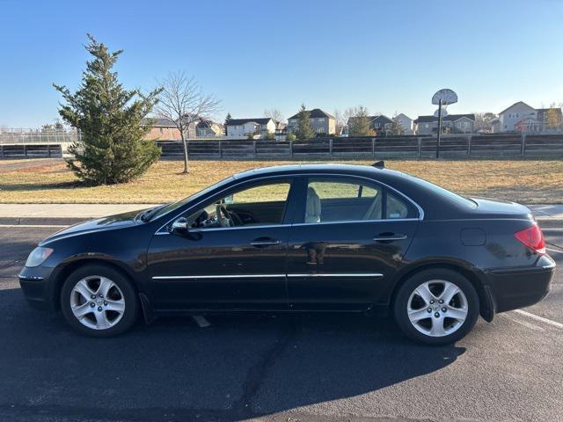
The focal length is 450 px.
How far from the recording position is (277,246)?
3801 millimetres

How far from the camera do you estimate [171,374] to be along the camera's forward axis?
343 cm

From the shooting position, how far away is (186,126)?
25.1 meters

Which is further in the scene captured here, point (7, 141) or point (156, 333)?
point (7, 141)

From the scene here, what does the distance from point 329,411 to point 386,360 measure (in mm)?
847

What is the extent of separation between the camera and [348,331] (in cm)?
417

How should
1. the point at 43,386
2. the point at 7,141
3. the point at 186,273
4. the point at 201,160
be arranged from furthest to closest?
the point at 7,141
the point at 201,160
the point at 186,273
the point at 43,386

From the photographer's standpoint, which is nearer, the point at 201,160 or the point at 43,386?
the point at 43,386

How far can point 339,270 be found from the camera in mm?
3789

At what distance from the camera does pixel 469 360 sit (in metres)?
3.55

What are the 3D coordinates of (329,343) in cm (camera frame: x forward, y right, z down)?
(391, 42, 115)

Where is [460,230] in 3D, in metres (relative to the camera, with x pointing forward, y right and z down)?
(3.74, 1.49, 0.17)

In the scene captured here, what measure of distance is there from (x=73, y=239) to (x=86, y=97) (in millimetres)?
14843

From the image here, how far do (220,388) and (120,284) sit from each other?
1.38m

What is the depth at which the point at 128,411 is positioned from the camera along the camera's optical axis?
2961 millimetres

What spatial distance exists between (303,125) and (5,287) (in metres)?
55.8

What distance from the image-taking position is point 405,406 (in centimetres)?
296

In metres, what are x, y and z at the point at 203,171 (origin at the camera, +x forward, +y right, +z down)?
(23.36, -4.05, -2.04)

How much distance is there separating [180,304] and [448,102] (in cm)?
3238

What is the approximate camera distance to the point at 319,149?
30.1 m

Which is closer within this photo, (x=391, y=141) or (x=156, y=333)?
(x=156, y=333)

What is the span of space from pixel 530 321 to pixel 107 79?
16940 millimetres

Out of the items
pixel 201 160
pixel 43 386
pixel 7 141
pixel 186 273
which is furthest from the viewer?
pixel 7 141
